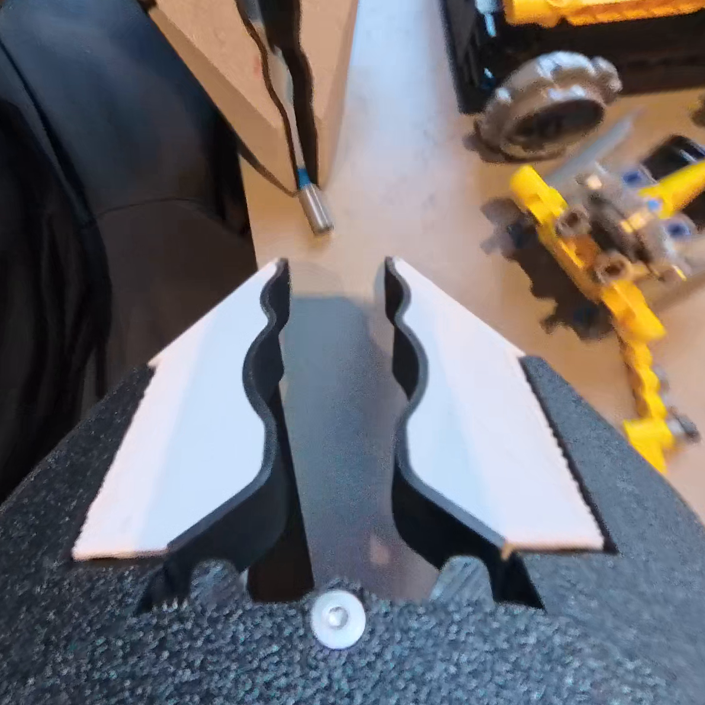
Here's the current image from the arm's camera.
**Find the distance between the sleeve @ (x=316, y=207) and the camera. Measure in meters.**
0.157 meters.

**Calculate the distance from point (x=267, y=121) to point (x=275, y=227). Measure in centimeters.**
3.6 centimeters.

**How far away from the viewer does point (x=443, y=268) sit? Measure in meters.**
0.160 meters.

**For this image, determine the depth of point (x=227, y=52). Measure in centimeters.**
12.4 centimeters.

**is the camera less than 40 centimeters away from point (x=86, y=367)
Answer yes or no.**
Yes.

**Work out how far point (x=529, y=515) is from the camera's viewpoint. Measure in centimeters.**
6.9 centimeters.

